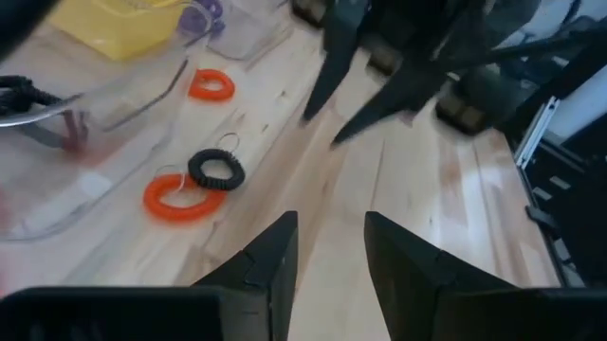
Question: Next, the distance between the black coil seen at x=210, y=183 and the orange keychain seen at x=207, y=75. I need it in centimeters.
Answer: 15.7 cm

Question: Quick one: is the orange keychain seen at x=207, y=75 under 11 cm wide?
Answer: yes

Question: Camera-to-black coil seen at x=210, y=183 range? I need it in centimeters.
Answer: 23.4 cm

Question: Tell me how far into the scene the orange keychain seen at x=207, y=75 sits, measured from the camera. I need it in centimeters.
Answer: 33.5 cm

